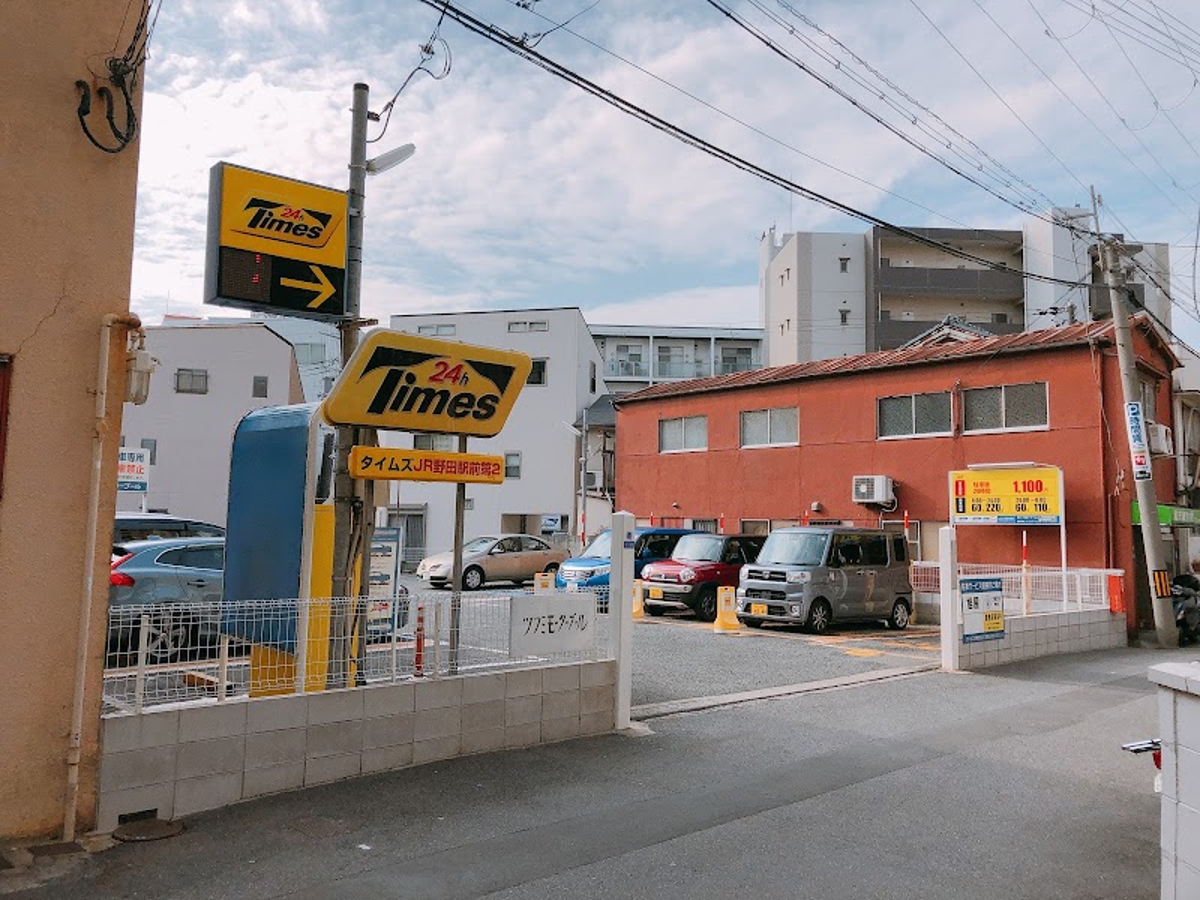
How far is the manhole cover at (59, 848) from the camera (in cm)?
499.6
